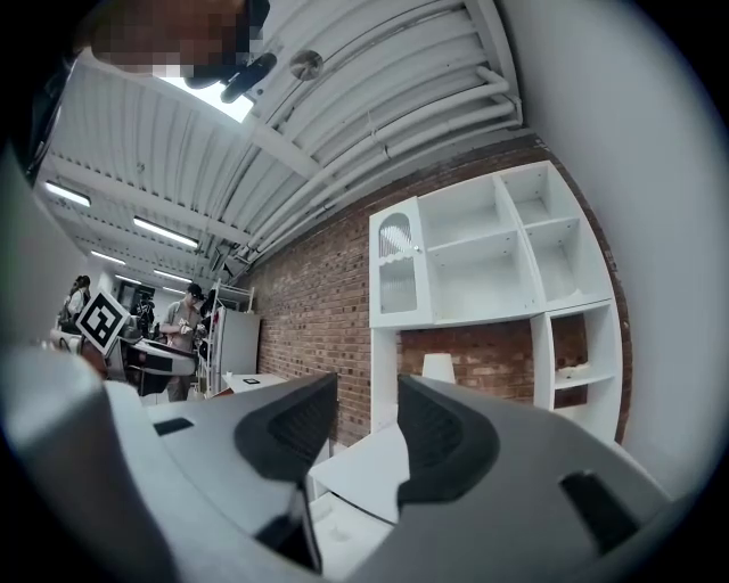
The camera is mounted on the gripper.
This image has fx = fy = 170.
Question: Give the range difference of the surface at (355, 251) relative to the surface at (401, 441).
Answer: About 2.9 feet

Question: checking depth order, the surface at (246, 306) or the surface at (402, 157) nearer the camera?
Answer: The surface at (402, 157)

Question: For the log: distance between the surface at (402, 157) and the surface at (355, 251)?
Answer: About 2.9 feet

Question: how far away is the surface at (518, 290) from the surface at (246, 306)
Answer: About 13.0 feet

Question: From where this photo was taken, how far away is the surface at (518, 290)?
Answer: About 2.2 feet

Question: How far does the camera sit from the surface at (245, 343)?
Answer: About 6.8 feet

